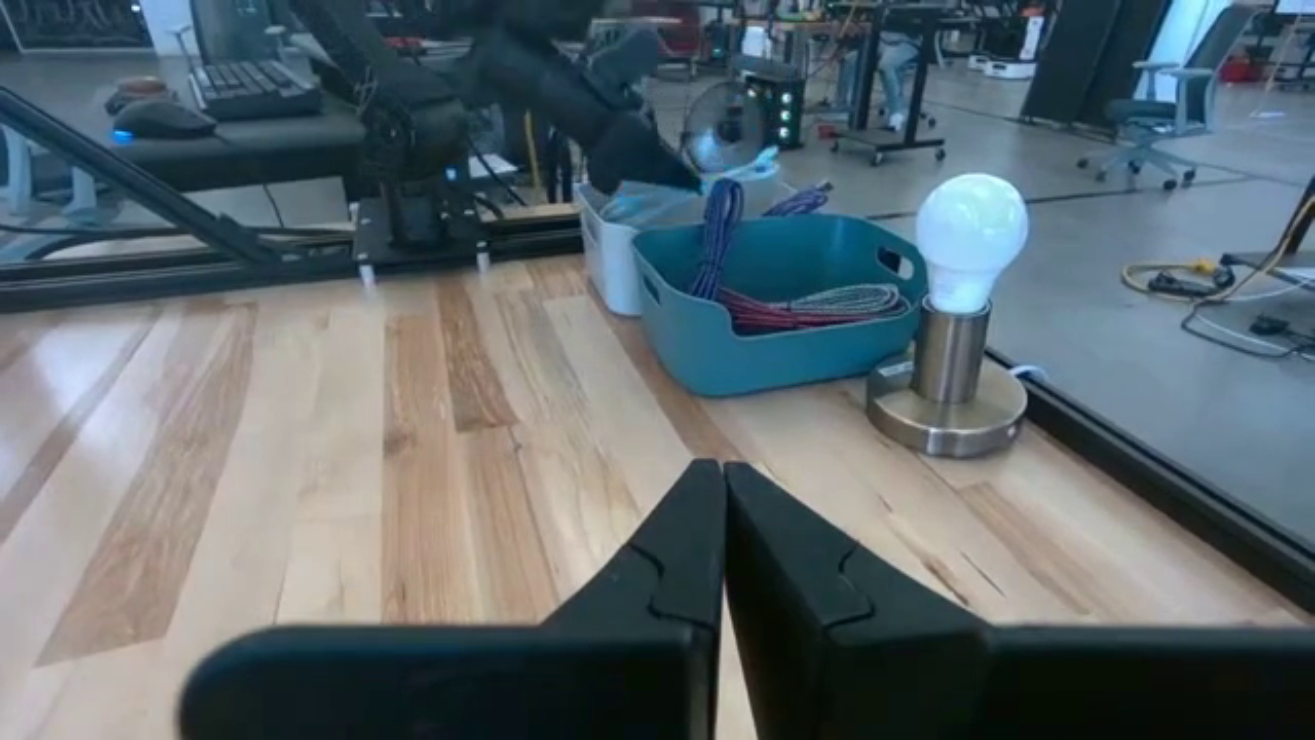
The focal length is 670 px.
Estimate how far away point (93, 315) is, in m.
0.552
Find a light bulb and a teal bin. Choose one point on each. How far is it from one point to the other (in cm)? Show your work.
Light bulb: pixel (974, 208), depth ≈ 35.5 cm
Teal bin: pixel (802, 255), depth ≈ 55.8 cm
Difference across the image ≈ 5.0 cm
Depth difference = 55.8 - 35.5 = 20.3 cm
Straight-line distance = sqrt(difference across the image^2 + depth difference^2) = sqrt(5.0^2 + 20.3^2) = 20.9 cm
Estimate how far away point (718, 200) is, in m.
0.512
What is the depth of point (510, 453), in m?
0.400
